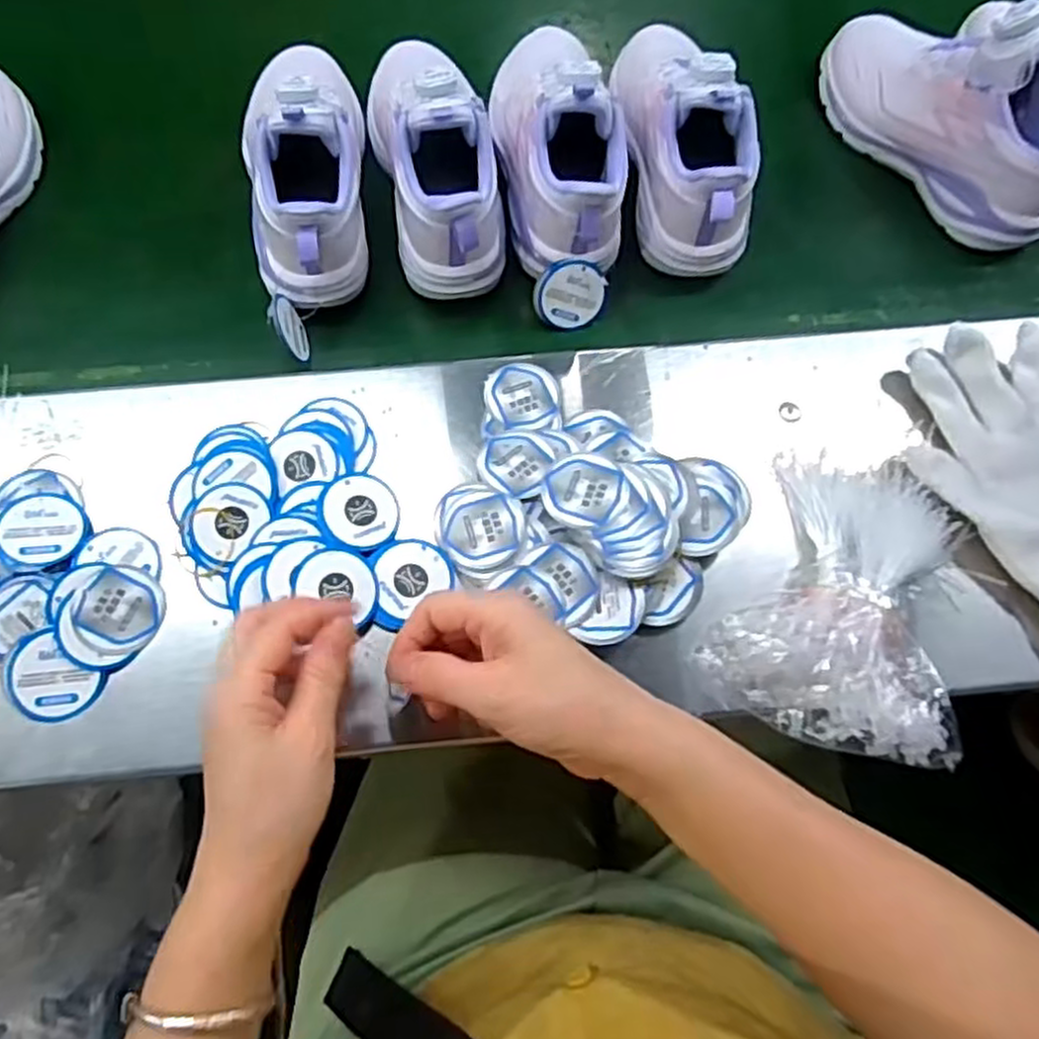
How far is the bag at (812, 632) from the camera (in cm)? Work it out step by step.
Opposite edges: (828, 467), (830, 751)
Physical span across the view: about 16.5 cm
Span in the image = sqrt((830 - 828)^2 + (751 - 467)^2) = 284 px
Focal length: about 780 px
Depth = focal length * physical span / span in the image = 780 * 16.5 / 284 = 45.3 cm
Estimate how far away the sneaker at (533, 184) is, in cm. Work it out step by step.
Opposite edges: (555, 25), (603, 272)
Physical span across the view: about 17.7 cm
Span in the image = sqrt((603 - 555)^2 + (272 - 25)^2) = 252 px
Depth = focal length * physical span / span in the image = 780 * 17.7 / 252 = 54.8 cm
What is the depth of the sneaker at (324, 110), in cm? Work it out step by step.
Opposite edges: (301, 45), (308, 311)
Physical span across the view: about 18.6 cm
Span in the image = sqrt((308 - 301)^2 + (311 - 45)^2) = 266 px
Depth = focal length * physical span / span in the image = 780 * 18.6 / 266 = 54.5 cm
